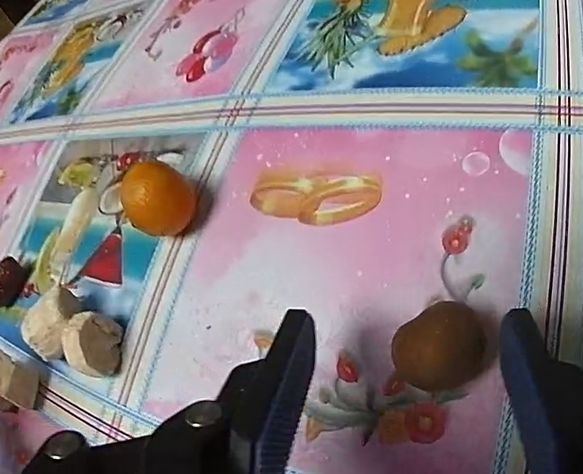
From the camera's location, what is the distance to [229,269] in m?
0.18

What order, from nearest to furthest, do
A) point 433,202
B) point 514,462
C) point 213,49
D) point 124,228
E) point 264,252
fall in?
point 514,462
point 433,202
point 264,252
point 124,228
point 213,49

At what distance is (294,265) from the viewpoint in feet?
0.56

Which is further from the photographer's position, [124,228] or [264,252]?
[124,228]

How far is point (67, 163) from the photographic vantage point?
0.905 feet

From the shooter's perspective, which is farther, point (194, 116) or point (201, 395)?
point (194, 116)

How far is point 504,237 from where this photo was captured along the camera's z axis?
0.14 metres

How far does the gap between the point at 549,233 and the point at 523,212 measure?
11 mm

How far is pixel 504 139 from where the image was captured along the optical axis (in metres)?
0.16

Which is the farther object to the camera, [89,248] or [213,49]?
[213,49]

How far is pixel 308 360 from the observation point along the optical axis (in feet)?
0.39

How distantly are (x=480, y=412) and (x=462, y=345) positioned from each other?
0.075 ft

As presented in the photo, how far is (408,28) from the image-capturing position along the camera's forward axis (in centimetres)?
20.9

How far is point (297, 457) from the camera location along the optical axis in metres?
0.14

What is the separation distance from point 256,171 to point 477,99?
0.09 m

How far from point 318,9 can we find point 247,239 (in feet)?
0.46

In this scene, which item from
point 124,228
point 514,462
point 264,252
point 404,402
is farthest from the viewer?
point 124,228

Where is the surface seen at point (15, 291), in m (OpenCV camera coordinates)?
(-0.152, 0.031, 0.235)

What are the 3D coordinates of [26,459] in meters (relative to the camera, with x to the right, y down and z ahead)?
(-0.126, 0.100, 0.183)

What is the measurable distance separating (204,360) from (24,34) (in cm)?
49.4

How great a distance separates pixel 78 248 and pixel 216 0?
18.7 cm

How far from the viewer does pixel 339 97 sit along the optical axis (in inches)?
7.96

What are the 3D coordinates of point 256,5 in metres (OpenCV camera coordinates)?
(-0.027, -0.138, 0.275)
